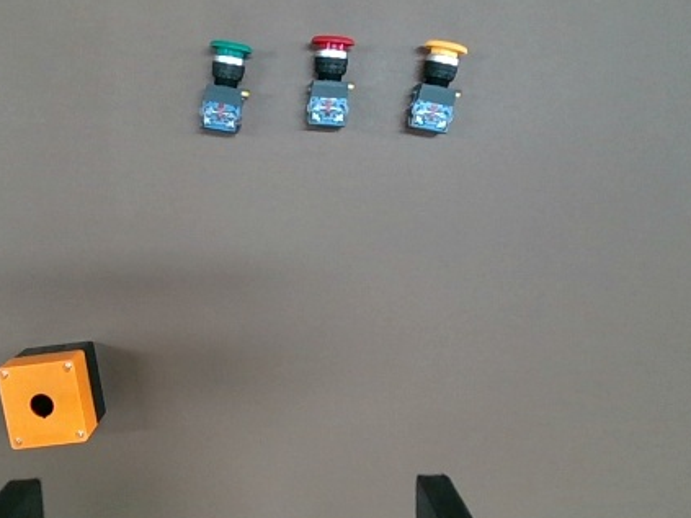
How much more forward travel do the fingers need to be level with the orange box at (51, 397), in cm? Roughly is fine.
39 cm
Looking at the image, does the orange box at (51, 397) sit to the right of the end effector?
no
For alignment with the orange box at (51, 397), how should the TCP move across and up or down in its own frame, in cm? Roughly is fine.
left: 18 cm; down: 11 cm
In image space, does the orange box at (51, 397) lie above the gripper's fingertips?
yes
